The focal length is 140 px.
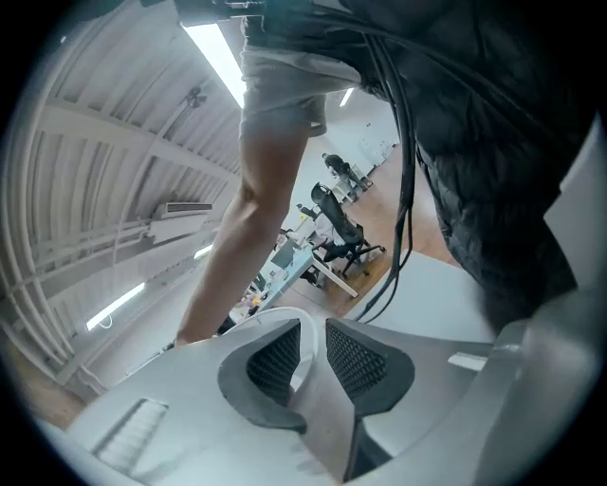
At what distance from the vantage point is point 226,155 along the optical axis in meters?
2.410

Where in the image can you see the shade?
[305, 346]

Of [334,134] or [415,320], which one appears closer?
[415,320]

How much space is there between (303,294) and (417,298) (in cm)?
246.1

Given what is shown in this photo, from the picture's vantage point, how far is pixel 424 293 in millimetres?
326

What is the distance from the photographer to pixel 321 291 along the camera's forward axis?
222.6cm

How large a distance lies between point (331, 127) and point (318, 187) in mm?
4345

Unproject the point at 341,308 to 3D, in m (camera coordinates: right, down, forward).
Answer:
(0.414, 0.776, 1.626)

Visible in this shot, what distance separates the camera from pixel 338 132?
4.124 meters

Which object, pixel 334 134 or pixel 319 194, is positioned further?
pixel 334 134

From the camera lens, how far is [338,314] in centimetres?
160.8

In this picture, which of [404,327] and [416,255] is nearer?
[404,327]

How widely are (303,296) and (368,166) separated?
465.4cm

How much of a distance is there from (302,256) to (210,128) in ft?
7.840

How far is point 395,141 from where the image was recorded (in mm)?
4203

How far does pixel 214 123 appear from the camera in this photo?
1582mm

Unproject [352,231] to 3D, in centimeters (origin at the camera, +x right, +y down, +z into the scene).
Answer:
(50.6, -15.6, 157.9)

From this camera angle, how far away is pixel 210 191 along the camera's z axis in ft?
9.202
